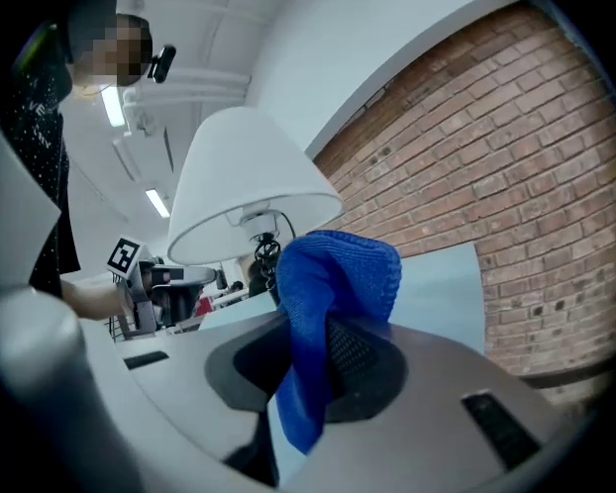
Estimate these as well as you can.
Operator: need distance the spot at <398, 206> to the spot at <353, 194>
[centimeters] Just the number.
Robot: 24.1
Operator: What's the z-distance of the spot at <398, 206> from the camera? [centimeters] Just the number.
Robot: 55.1
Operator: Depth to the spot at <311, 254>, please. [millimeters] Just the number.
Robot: 98
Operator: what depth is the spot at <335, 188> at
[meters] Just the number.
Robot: 0.795
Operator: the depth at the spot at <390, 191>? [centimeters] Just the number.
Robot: 56.0
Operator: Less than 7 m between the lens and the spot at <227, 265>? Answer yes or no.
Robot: yes
